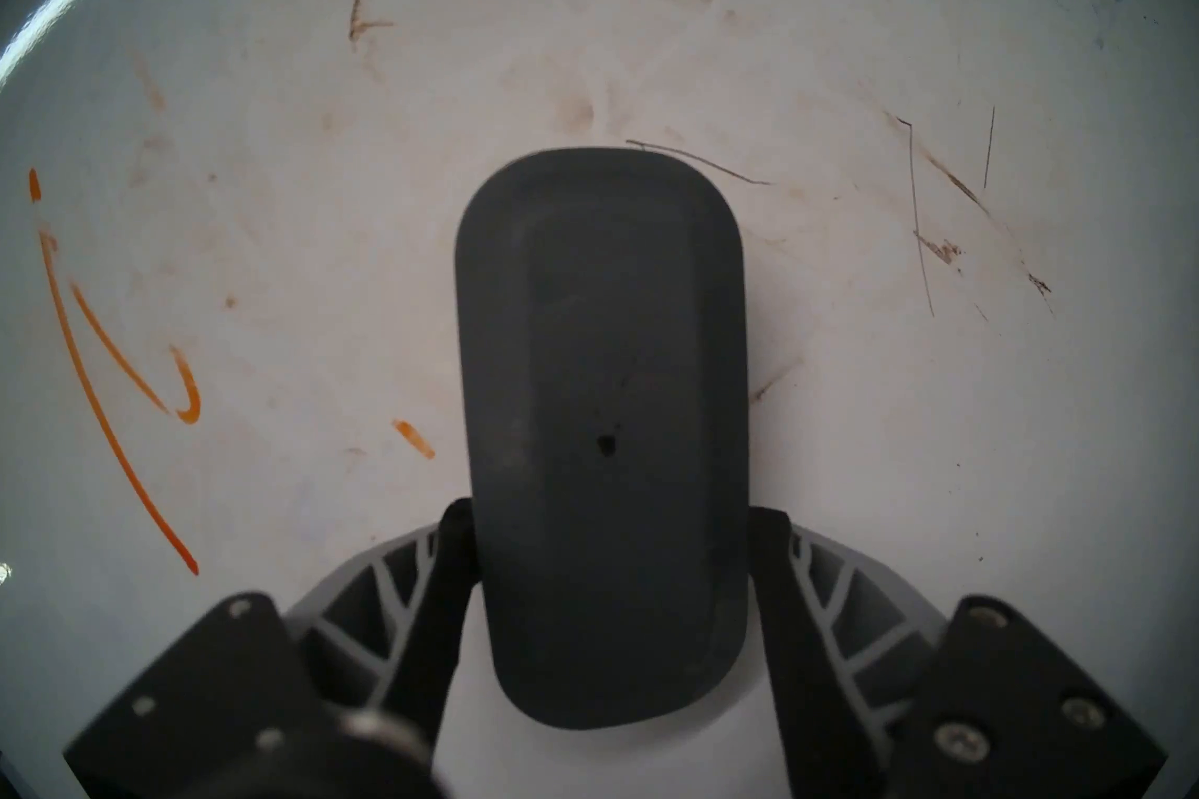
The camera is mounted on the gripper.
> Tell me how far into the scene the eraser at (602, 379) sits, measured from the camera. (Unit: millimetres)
Somewhere near 96 millimetres.
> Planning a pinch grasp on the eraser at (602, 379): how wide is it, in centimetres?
About 5.7 centimetres, judging by the image.
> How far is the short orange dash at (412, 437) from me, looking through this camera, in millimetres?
Estimated at 116 millimetres.
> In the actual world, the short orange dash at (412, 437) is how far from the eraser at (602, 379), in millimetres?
Looks like 51 millimetres.
